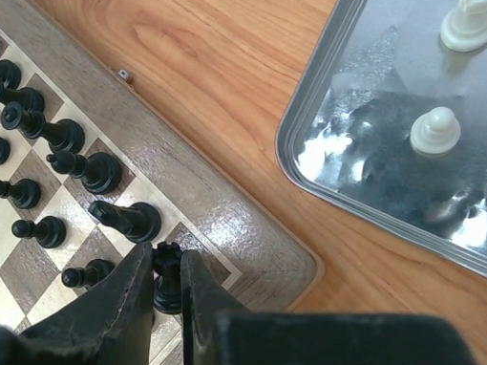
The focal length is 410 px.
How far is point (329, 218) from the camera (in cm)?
16.9
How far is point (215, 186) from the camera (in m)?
0.166
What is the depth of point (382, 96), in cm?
16.4
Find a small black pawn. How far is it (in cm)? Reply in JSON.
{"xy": [49, 230], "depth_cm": 19.2}
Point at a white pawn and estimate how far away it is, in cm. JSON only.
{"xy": [470, 20], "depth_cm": 14.2}
